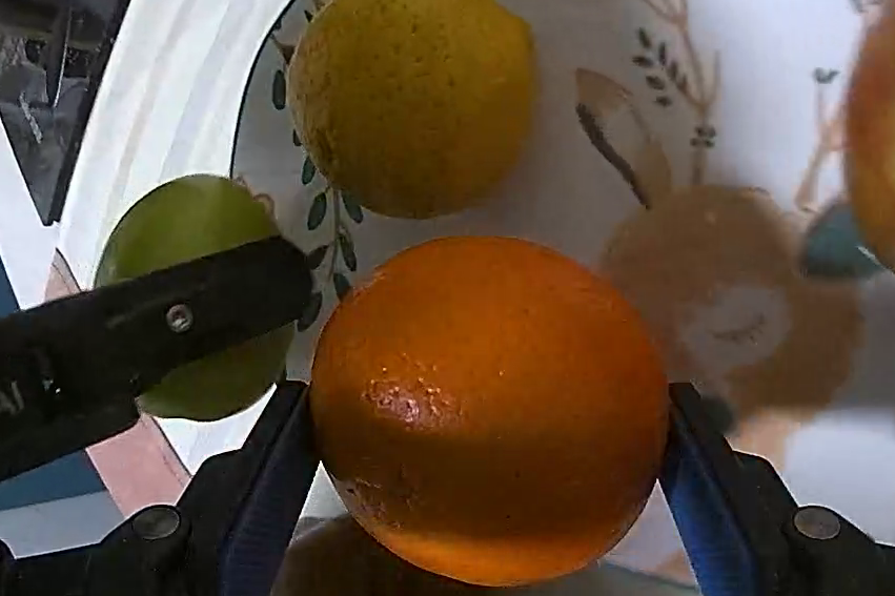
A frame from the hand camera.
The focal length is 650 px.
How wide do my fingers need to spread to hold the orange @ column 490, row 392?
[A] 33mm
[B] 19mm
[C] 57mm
C
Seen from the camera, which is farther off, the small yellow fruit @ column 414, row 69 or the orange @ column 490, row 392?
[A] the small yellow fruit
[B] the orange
A
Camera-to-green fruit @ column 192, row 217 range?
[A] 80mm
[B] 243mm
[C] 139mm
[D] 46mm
C
